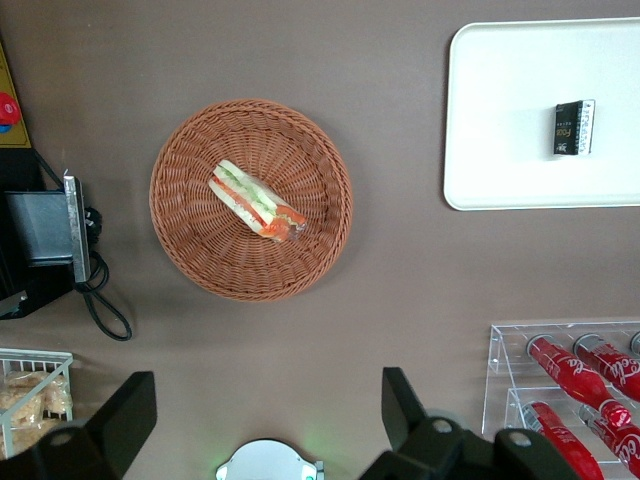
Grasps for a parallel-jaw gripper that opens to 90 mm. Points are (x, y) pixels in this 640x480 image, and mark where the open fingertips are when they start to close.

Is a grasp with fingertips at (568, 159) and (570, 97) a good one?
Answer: Yes

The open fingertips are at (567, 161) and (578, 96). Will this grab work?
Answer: Yes

